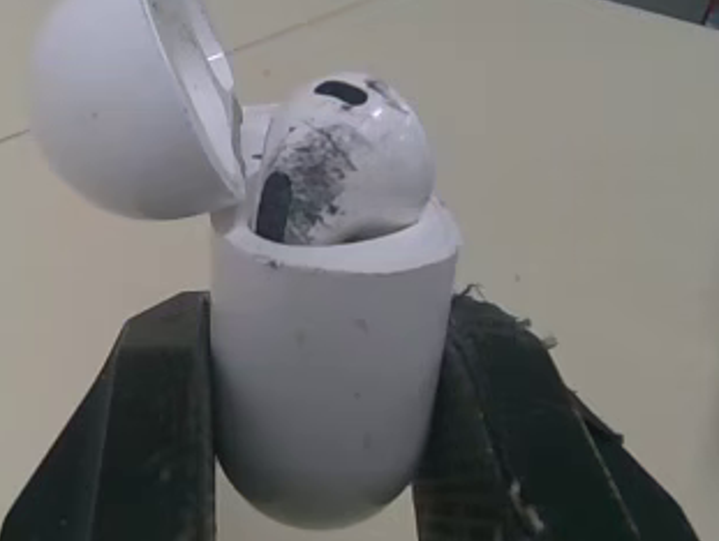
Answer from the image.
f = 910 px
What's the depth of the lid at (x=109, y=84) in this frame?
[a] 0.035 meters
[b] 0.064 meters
b
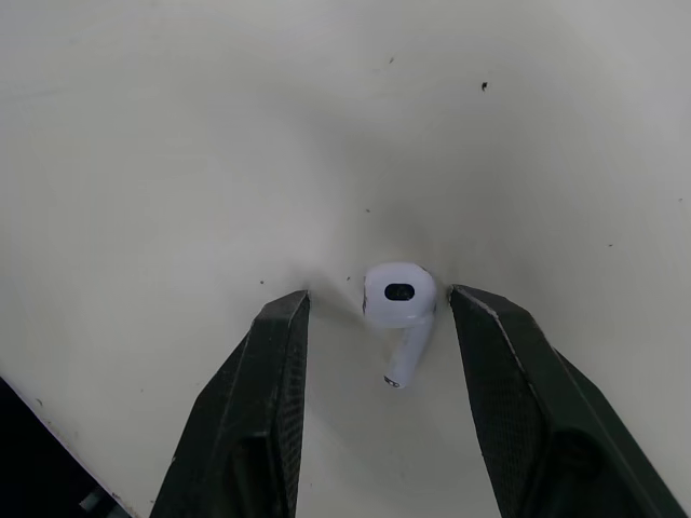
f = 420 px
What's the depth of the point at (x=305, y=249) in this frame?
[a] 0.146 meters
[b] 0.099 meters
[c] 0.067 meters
b
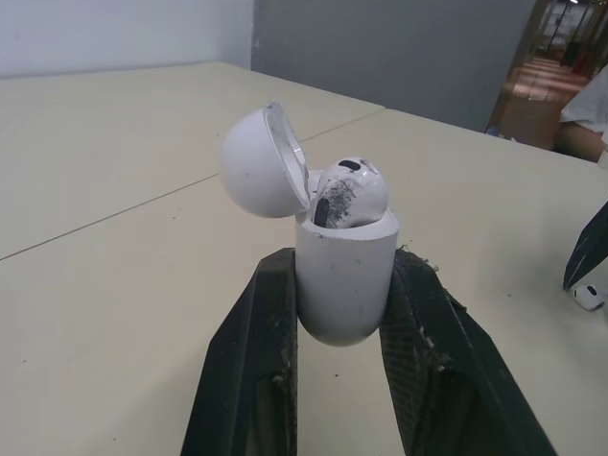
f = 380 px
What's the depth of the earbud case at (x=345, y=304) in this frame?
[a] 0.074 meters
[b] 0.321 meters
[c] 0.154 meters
a
